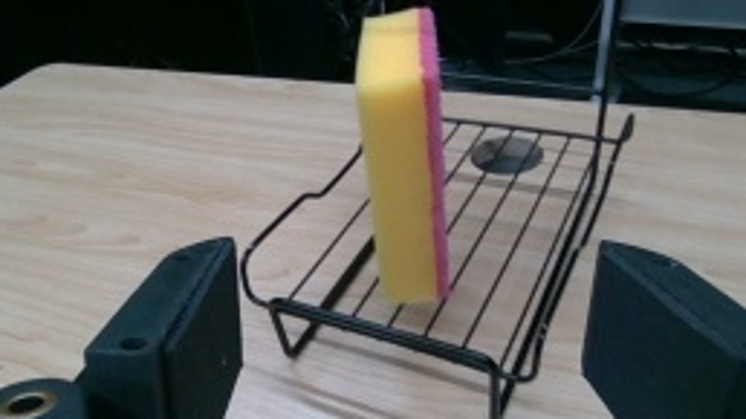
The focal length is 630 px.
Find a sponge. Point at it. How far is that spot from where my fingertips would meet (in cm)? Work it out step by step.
Where the fingertips would meet: at (412, 299), depth: about 11.2 cm
Sponge: at (397, 62), depth: about 22.9 cm
Forward = object depth - fingertip depth = 22.9 - 11.2 = 11.7 cm
Right of the fingertips: about 0.4 cm
Down from the fingertips: about -7.9 cm
Total distance = sqrt(forward^2 + right^2 + down^2) = sqrt(11.7^2 + 0.4^2 + (-7.9)^2) = 14.1 cm
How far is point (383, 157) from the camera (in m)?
0.240
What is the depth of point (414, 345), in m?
0.261
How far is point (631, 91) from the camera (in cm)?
176.6
